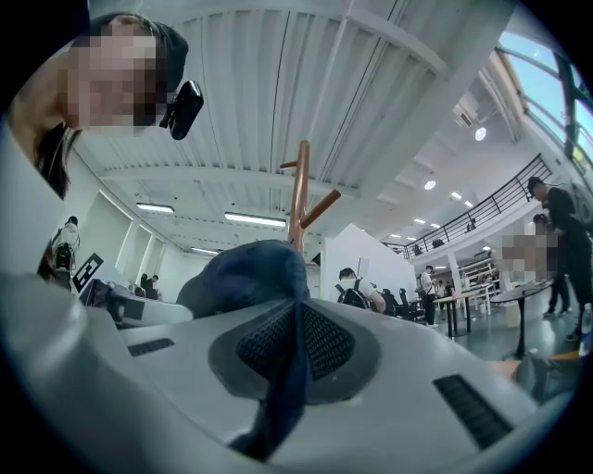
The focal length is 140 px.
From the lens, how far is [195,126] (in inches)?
50.37

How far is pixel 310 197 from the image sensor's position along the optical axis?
250.2cm

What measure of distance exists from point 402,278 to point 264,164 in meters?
5.277

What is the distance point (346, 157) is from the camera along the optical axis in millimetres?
1676

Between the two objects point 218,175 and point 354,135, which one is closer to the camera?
point 354,135

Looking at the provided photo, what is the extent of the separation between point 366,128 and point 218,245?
5.892 metres

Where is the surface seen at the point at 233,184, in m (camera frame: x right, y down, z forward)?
(-1.153, -0.874, 2.308)

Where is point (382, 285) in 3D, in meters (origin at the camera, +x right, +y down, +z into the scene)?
(2.431, 1.500, 3.551)

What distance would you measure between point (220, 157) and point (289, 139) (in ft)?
3.461

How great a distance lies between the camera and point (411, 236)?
663.2 centimetres

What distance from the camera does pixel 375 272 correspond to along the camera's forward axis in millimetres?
3733

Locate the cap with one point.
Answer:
[246, 277]

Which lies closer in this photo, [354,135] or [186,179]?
[354,135]

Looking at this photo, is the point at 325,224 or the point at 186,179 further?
the point at 325,224

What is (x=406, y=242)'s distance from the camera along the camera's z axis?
6.708 meters

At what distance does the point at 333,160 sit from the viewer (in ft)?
5.710

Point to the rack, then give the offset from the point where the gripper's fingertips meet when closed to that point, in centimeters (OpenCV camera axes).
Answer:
(298, 198), offset (1.0, -12.8, 18.9)

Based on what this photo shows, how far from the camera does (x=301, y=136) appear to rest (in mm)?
1476

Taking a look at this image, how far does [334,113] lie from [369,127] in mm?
433
